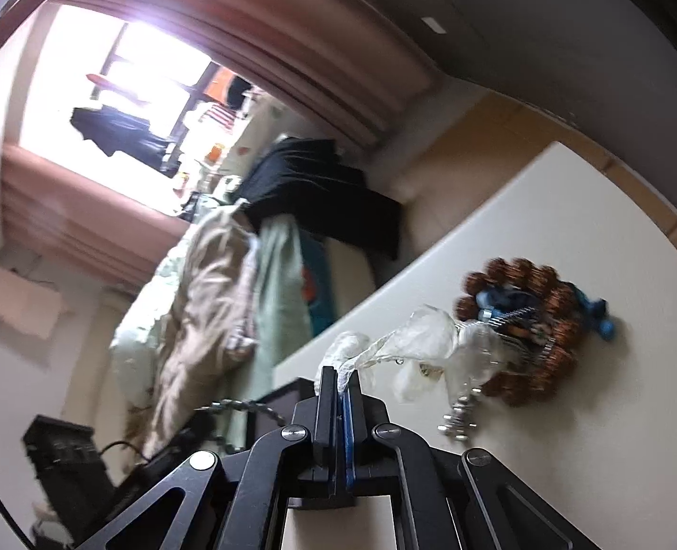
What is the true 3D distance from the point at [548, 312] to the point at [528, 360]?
3.0 centimetres
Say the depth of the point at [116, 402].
Somewhere near 151.3 centimetres.
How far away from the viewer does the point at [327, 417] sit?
It's roughly 8.6 centimetres from the lens.
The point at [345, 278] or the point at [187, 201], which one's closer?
It looks like the point at [345, 278] is nearer.
